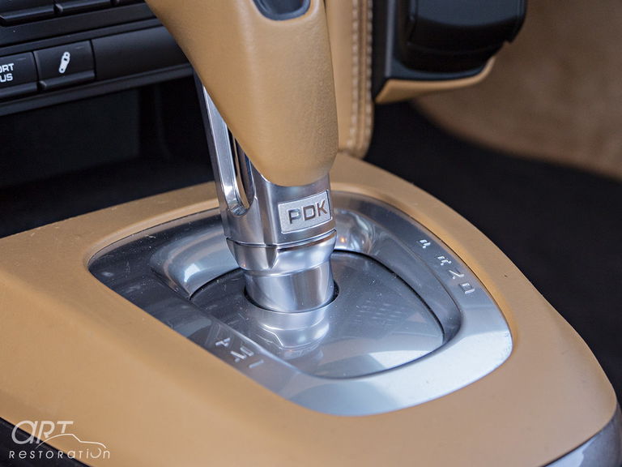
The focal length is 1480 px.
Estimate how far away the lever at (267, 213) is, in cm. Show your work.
Opposite edges: (203, 87), (327, 303)
True size ~ 8.6 cm
Size in the image = sqrt((327 - 203)**2 + (303 - 87)**2) = 249 px
Depth = focal length * true size / size in the image = 1480 * 8.6 / 249 = 51.1 cm
